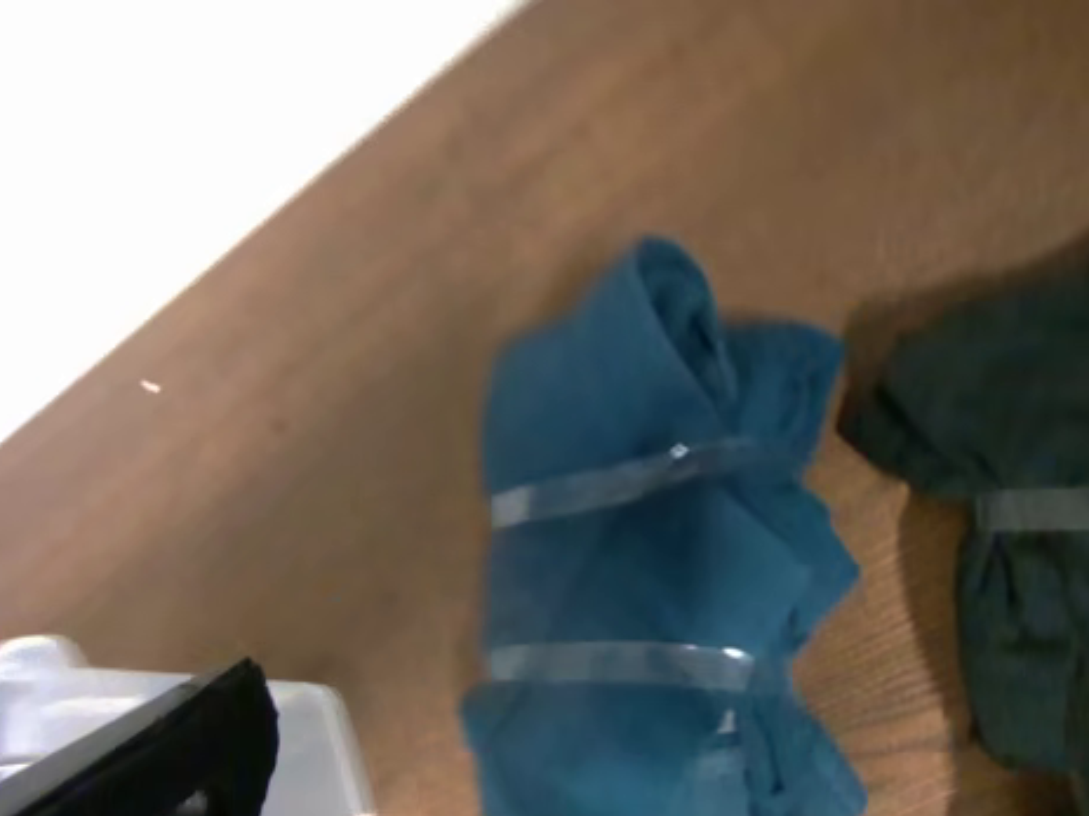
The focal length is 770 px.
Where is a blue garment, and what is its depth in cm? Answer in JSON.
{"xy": [713, 565], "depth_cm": 24.5}
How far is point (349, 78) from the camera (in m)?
0.425
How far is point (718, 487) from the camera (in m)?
0.248
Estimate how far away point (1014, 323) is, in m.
0.254
